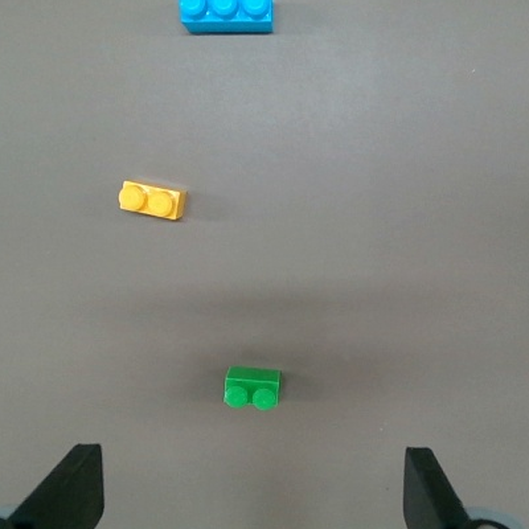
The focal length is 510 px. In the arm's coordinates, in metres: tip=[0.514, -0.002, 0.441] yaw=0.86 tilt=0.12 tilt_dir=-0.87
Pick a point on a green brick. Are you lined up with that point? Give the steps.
Green brick: at (254, 389)
Spot straight below the gripper: (286, 240)
Error right in the image: about -0.040 m
Error up in the image: about -0.165 m
Image right, in the arm's axes = (cos(yaw), sin(yaw)) = (cos(0.86), sin(0.86)) = (0.652, 0.758)
Image up, in the arm's axes = (-sin(yaw), cos(yaw)) = (-0.758, 0.652)
Move = error right * image right + error up * image up = -0.040 * (0.652, 0.758) + (-0.165) * (-0.758, 0.652) = (0.099, -0.138) m
New position = tip + move = (0.514, -0.002) + (0.099, -0.138) = (0.613, -0.140) m
Length of the move = sqrt(0.099^2 + (-0.138)^2) = 0.170 m
Lined up (within 0.02 m)? 0.170 >= 0.02, so no
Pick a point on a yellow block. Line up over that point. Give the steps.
Yellow block: at (154, 200)
Spot straight below the gripper: (286, 240)
Error right in the image: about -0.140 m
Error up in the image: about 0.054 m
Image right, in the arm's axes = (cos(yaw), sin(yaw)) = (cos(0.86), sin(0.86)) = (0.652, 0.758)
Image up, in the arm's axes = (-sin(yaw), cos(yaw)) = (-0.758, 0.652)
Move = error right * image right + error up * image up = -0.140 * (0.652, 0.758) + 0.054 * (-0.758, 0.652) = (-0.132, -0.071) m
New position = tip + move = (0.514, -0.002) + (-0.132, -0.071) = (0.382, -0.073) m
Length of the move = sqrt((-0.132)^2 + (-0.071)^2) = 0.150 m
Lined up to begin with (within 0.02 m)? 0.150 >= 0.02, so no
